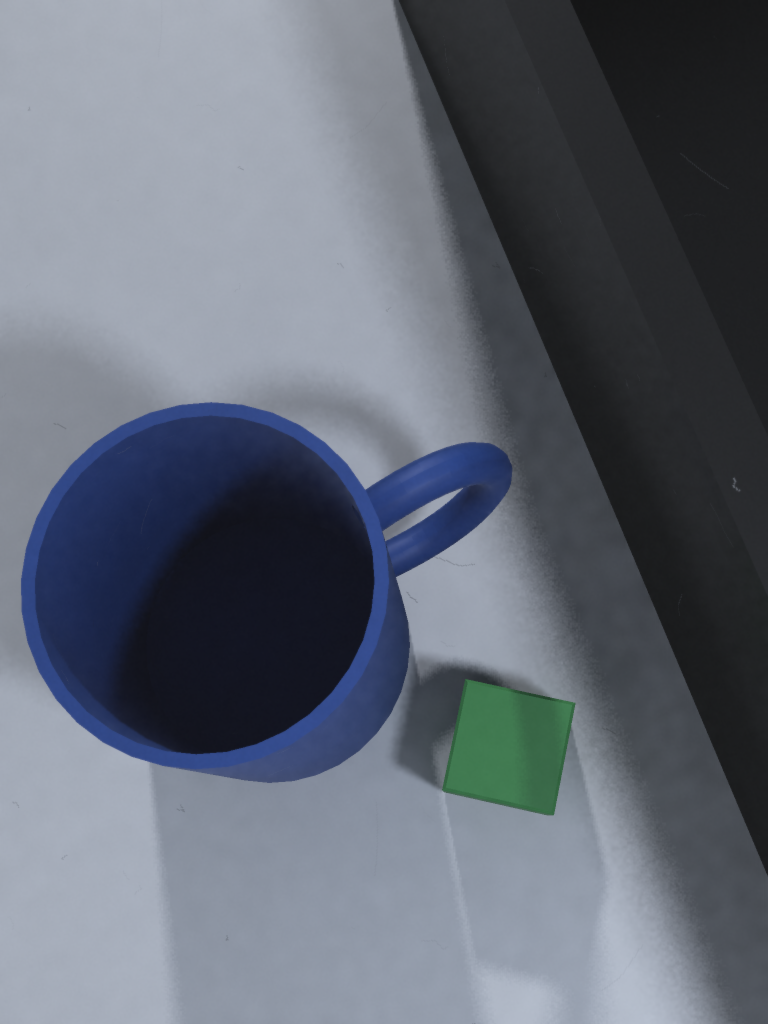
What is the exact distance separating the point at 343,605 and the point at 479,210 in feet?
0.418

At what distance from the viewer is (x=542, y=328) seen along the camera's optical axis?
40.6 cm

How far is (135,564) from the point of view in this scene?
367 millimetres

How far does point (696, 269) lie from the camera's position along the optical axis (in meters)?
0.412

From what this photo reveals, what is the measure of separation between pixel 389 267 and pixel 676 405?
0.154 metres

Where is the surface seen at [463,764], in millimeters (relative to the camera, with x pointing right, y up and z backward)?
(20, -65, -360)

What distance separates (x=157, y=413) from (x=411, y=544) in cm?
9.5

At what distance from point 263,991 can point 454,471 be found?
0.530 feet

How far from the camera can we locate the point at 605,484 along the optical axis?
1.309 ft

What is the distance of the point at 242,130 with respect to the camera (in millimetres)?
434

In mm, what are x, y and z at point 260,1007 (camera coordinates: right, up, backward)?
(-33, -134, -378)

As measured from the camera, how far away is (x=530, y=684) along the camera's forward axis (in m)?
0.392

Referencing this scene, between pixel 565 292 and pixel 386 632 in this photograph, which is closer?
pixel 386 632

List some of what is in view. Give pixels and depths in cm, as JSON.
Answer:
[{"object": "mug", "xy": [236, 588], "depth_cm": 39.9}]

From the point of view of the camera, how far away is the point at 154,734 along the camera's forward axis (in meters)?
0.341

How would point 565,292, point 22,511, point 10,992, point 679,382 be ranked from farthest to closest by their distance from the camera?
point 22,511 > point 10,992 > point 565,292 > point 679,382

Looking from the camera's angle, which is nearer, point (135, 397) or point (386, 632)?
point (386, 632)

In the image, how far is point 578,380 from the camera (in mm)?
381
